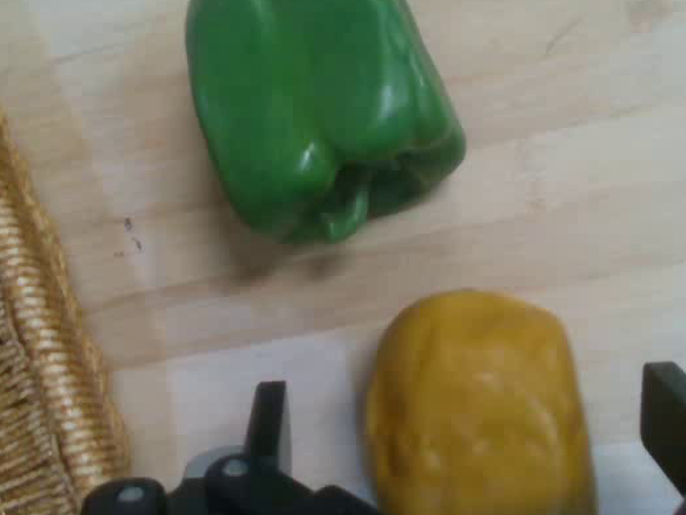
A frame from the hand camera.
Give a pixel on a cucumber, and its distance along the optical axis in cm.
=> not visible
